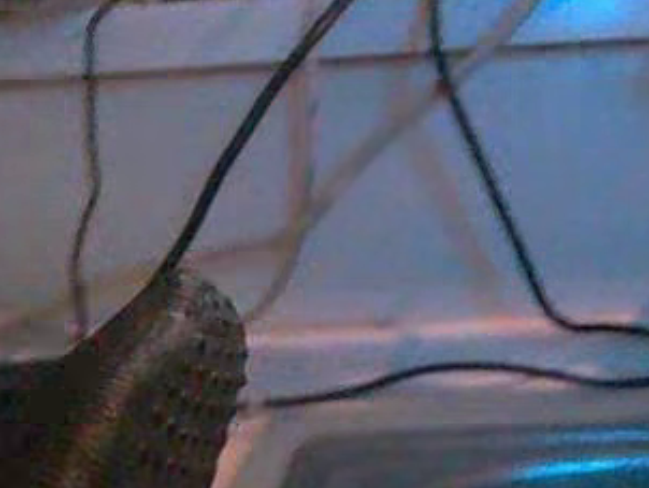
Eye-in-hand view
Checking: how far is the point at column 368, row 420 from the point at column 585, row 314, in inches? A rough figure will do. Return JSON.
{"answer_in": 5}

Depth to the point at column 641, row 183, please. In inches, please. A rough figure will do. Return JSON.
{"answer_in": 18}

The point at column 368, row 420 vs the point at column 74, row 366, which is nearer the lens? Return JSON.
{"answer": "point at column 74, row 366"}

